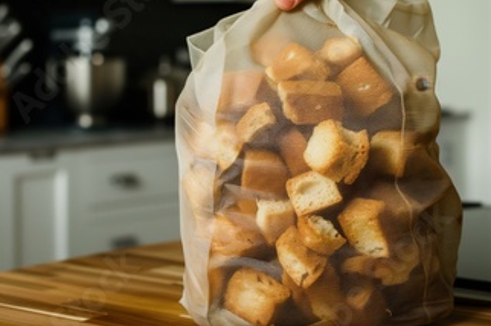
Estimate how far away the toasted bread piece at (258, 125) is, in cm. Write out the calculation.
Opposite edges: (237, 135), (271, 109)
Physical size ≈ 3.4 cm
Apparent size = √((271 − 237)² + (135 − 109)²) = 43 px
Focal length ≈ 1050 px
Distance from the camera = focal length × physical size / apparent size = 1050 × 3.4 / 43 = 83.0 cm
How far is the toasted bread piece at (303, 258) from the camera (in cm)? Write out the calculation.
Opposite edges: (278, 238), (318, 278)
Physical size ≈ 4.4 cm
Apparent size = √((318 − 278)² + (278 − 238)²) = 57 px
Distance from the camera = focal length × physical size / apparent size = 1050 × 4.4 / 57 = 81.1 cm
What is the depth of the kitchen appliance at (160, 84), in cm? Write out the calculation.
Opposite edges: (161, 57), (165, 119)
Physical size ≈ 21.9 cm
Apparent size = √((165 − 161)² + (119 − 57)²) = 62 px
Distance from the camera = focal length × physical size / apparent size = 1050 × 21.9 / 62 = 370.9 cm
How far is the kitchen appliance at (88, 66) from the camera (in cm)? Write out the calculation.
Opposite edges: (78, 26), (102, 121)
Physical size ≈ 33.1 cm
Apparent size = √((102 − 78)² + (121 − 26)²) = 98 px
Distance from the camera = focal length × physical size / apparent size = 1050 × 33.1 / 98 = 354.6 cm
